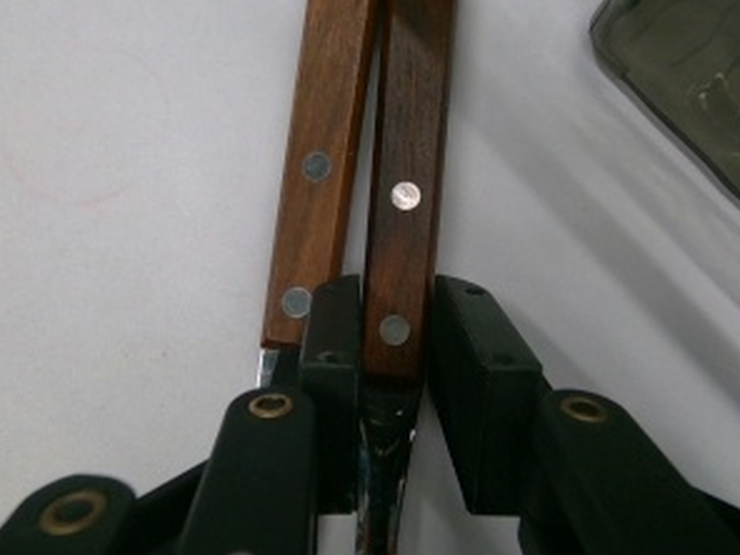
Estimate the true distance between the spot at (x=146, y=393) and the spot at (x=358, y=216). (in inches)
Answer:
2.2 in
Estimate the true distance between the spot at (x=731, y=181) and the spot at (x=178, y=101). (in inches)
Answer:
4.7 in
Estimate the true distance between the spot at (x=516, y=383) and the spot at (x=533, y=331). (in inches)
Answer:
1.7 in
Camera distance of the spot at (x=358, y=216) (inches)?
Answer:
4.5 in
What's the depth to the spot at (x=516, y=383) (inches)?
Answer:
2.7 in
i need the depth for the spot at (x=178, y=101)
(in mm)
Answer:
120 mm
